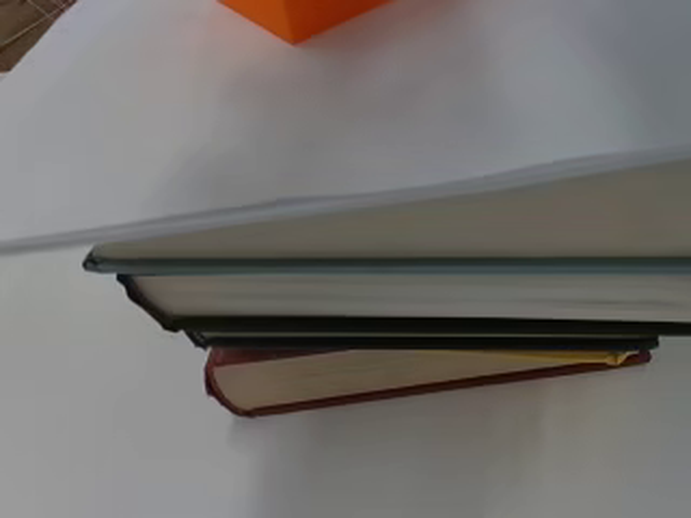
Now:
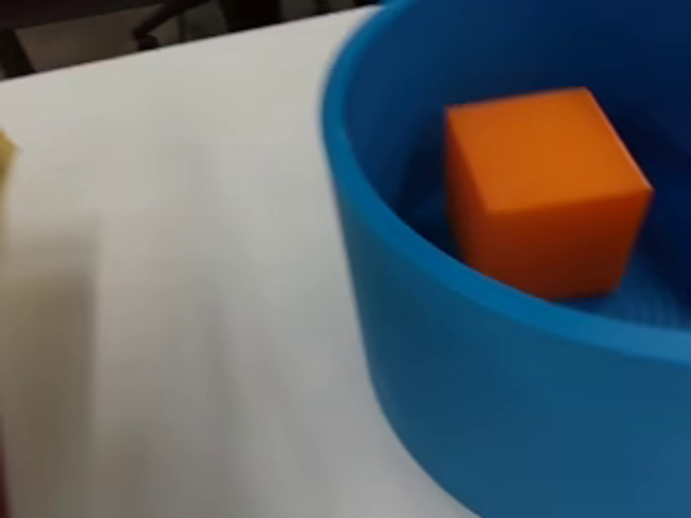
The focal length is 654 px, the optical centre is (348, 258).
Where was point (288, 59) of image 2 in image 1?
out of view
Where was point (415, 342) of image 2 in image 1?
out of view
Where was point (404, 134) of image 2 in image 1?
out of view
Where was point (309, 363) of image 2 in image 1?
out of view
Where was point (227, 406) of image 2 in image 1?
out of view
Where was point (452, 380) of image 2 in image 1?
out of view
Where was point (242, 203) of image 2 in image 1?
out of view
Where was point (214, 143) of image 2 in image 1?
out of view
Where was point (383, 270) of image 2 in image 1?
out of view
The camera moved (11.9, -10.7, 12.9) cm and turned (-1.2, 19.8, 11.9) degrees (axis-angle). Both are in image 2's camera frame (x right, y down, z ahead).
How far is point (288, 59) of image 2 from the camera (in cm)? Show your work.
In image 1: out of view, so can't triangulate
Depth by eye ~ 38.3 cm
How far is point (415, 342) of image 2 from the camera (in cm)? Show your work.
In image 1: out of view, so can't triangulate
Depth by eye ~ 16.5 cm
